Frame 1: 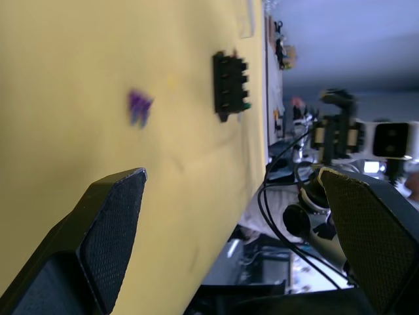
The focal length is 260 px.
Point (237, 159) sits 42 cm from the camera.
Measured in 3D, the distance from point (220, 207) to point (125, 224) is 25 cm.
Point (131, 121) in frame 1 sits 16 cm from the camera.
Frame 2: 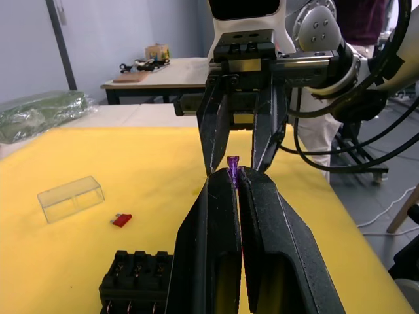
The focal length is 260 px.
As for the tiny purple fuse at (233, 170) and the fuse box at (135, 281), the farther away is the fuse box.
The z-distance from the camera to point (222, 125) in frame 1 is 34 cm.
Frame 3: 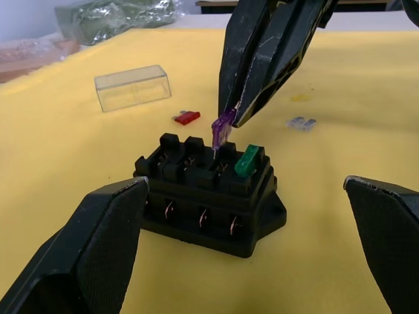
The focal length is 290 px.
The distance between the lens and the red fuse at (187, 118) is 24 cm.
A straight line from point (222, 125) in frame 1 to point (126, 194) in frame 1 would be 27 cm long.
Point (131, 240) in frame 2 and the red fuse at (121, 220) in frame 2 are 3 cm apart.
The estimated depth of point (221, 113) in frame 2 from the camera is 15 cm.
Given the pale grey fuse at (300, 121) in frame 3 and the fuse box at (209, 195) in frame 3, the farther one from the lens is the pale grey fuse.
